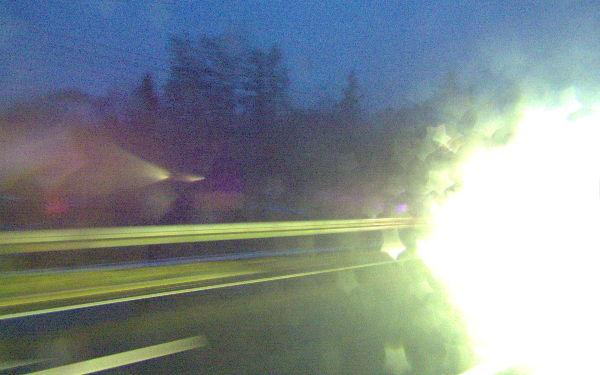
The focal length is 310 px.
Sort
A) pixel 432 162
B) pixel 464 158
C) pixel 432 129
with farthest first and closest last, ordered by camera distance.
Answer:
pixel 432 129 > pixel 432 162 > pixel 464 158

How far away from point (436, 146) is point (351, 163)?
12876 millimetres

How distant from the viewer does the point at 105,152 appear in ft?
135

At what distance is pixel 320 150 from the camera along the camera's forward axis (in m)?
45.6

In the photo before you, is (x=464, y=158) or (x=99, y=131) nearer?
(x=99, y=131)

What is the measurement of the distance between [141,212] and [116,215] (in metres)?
3.57

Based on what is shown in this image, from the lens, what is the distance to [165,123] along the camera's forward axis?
3648 centimetres

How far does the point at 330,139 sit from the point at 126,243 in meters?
37.5

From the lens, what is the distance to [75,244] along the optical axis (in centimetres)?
462

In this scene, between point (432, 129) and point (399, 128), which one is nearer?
point (399, 128)

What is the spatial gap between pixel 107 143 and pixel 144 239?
42896mm

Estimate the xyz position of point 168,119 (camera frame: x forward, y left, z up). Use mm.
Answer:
(37610, 16397, 8254)

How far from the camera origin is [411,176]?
138 ft

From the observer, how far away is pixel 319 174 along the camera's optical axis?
4221cm

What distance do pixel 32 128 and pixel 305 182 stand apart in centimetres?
3231

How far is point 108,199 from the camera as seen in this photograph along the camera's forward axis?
40302 millimetres

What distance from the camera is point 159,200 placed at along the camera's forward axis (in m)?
37.0

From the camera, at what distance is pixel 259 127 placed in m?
44.9

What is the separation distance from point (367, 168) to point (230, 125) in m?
20.5

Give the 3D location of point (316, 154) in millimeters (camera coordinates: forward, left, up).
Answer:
(45073, -2102, 4980)

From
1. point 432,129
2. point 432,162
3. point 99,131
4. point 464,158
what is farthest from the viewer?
point 432,129

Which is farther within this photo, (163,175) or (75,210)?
(75,210)

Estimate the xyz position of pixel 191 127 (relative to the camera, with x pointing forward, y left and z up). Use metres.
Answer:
(33.46, 12.06, 6.48)
